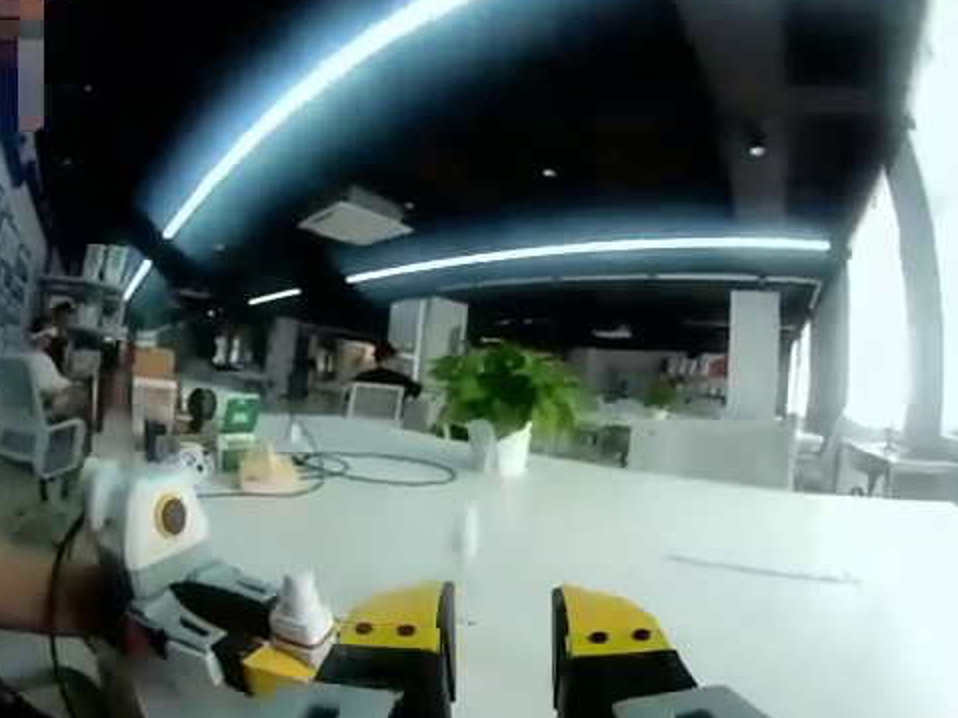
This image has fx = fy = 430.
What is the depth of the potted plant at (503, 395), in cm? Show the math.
True size ≈ 25.1 cm
Edges: (467, 427), (548, 356)
Size in the image = √((548 - 467)² + (427 - 356)²) = 108 px
Depth = focal length × true size / size in the image = 430 × 25.1 / 108 = 99.9 cm
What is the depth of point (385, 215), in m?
3.675
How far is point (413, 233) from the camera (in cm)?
412.1
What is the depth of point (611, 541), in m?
0.605
